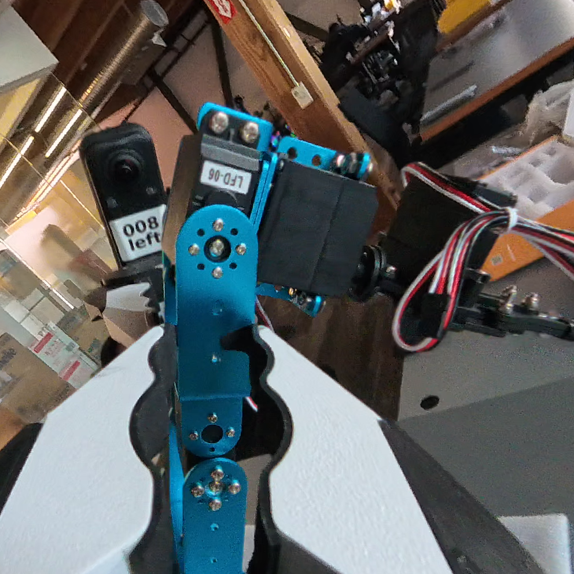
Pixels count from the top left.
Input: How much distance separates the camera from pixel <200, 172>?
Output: 14.7 cm
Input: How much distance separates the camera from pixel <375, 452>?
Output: 8.6 cm
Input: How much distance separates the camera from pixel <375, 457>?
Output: 8.5 cm
